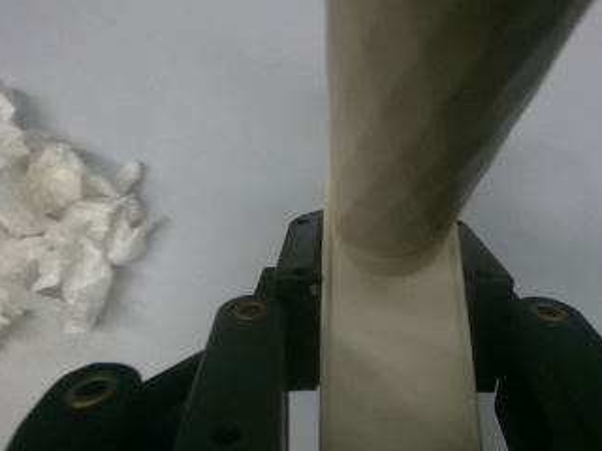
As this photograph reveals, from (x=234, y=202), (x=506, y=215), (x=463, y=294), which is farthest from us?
(x=234, y=202)

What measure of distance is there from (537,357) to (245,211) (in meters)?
0.146

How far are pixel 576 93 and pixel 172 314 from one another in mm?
214

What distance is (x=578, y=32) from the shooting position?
20.4cm

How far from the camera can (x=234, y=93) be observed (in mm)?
221

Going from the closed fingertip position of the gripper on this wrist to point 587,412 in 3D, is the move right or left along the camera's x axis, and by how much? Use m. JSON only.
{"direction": "right", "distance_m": 0.017}

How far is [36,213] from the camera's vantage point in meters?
0.173

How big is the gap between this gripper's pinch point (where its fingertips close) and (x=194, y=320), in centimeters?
9.1

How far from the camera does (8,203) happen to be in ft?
0.555

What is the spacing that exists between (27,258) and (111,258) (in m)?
0.030

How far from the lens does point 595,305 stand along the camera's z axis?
14.8 centimetres

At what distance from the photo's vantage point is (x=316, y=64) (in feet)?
0.726

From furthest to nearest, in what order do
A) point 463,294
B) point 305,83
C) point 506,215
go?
point 305,83 > point 506,215 > point 463,294

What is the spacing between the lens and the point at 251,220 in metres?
0.187

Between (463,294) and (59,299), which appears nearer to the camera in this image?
(463,294)

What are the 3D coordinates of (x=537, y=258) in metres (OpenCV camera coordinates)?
(0.096, 0.013, 0.159)

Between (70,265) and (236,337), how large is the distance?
13.2 centimetres

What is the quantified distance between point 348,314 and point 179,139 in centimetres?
16.5

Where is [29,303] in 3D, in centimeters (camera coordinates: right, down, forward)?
(-10.5, 3.0, 16.8)

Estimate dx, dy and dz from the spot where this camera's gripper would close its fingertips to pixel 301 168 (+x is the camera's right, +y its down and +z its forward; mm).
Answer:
(-17, -34, 83)

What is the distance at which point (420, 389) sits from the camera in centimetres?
6.8

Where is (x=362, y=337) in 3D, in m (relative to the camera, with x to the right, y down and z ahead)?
(0.011, 0.020, 0.074)

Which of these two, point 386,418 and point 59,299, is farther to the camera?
point 59,299

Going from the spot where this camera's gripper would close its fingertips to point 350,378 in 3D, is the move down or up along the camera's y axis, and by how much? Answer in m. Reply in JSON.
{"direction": "down", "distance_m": 0.020}

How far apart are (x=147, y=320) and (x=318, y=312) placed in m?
0.118

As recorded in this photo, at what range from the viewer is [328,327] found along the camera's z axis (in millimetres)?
76

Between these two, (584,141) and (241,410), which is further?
(584,141)
